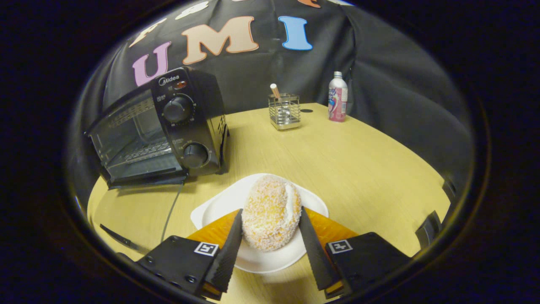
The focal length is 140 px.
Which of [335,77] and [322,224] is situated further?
[335,77]

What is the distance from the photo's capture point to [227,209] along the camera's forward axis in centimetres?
16.4

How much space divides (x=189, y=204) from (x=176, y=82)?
20.2 cm

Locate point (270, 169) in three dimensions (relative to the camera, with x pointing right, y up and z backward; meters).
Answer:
(-0.006, -0.025, -0.247)

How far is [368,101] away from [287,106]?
64.7 centimetres

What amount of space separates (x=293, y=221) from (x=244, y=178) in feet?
0.410

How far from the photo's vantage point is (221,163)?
0.228 metres

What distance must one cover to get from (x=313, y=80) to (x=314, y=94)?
0.097 m

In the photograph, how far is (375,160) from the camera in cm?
23.6

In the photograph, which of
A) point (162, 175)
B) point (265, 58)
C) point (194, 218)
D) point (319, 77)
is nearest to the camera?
point (194, 218)

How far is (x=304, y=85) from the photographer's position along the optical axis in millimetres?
632

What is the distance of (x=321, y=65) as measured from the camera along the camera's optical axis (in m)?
0.555

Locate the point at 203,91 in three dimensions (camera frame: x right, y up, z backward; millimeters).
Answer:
(-101, 109, -160)

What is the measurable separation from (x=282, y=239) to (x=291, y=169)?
15.6 centimetres

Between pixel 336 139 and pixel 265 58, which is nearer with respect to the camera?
pixel 336 139

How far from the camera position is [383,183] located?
18.1 cm

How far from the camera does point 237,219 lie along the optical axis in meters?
0.115

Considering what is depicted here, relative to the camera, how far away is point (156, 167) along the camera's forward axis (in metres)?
0.206

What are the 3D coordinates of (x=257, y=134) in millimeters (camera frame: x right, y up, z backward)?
(-43, 76, -383)

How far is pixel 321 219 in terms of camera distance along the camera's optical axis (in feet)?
0.353

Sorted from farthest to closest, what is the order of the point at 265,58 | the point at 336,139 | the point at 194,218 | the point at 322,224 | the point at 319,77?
1. the point at 319,77
2. the point at 265,58
3. the point at 336,139
4. the point at 194,218
5. the point at 322,224

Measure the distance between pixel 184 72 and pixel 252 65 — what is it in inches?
21.88

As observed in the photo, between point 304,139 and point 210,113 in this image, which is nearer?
point 210,113
